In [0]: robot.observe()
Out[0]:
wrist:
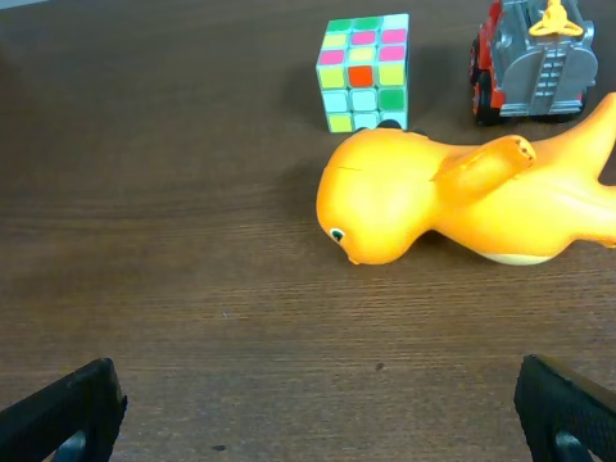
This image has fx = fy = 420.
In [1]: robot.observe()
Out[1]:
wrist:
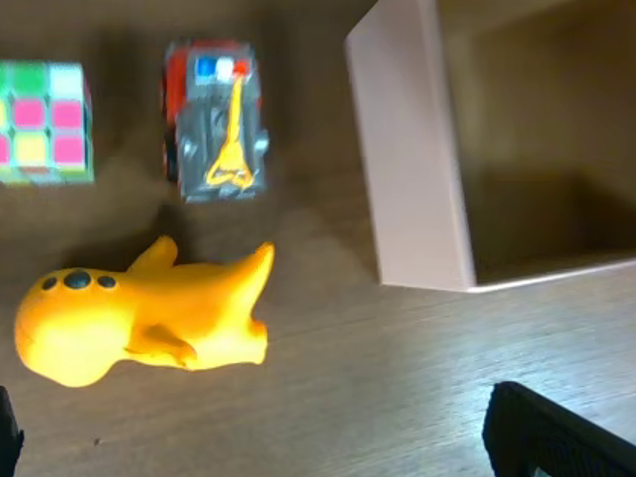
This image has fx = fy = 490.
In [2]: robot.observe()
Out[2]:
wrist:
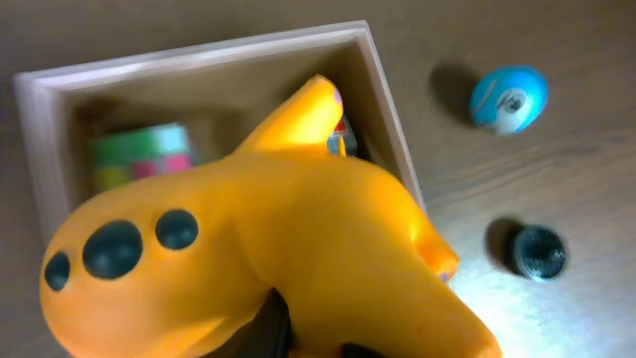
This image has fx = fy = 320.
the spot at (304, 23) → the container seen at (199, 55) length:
15.8 cm
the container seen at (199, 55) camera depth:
18.2 cm
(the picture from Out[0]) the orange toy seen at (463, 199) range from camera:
18.0 cm
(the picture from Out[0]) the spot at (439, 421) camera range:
18.2 cm
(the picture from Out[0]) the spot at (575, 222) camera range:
17.2 cm
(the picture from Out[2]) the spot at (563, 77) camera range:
35.4 cm
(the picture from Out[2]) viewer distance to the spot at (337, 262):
7.4 cm
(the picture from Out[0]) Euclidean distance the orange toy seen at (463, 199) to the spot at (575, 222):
4.7 cm
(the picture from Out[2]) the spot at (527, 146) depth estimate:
33.2 cm
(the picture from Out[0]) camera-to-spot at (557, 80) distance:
22.6 cm
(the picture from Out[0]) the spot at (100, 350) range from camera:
24.1 cm
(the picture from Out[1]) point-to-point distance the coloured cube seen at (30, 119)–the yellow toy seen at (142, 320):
12.3 cm
